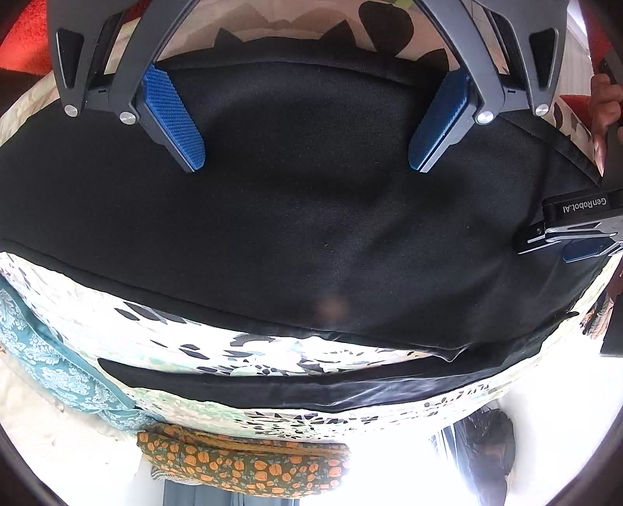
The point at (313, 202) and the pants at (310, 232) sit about 17 mm from each other.
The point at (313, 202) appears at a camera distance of 109 mm.
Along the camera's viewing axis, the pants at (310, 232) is 118 mm out.
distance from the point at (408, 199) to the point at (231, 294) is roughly 118 mm
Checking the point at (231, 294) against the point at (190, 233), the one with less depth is the point at (190, 233).
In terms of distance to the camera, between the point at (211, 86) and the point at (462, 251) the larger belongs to the point at (462, 251).
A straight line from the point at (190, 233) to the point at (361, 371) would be 234 mm long.
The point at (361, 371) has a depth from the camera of 240 mm.
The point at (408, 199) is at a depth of 108 mm.
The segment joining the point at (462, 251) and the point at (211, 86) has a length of 160 mm.
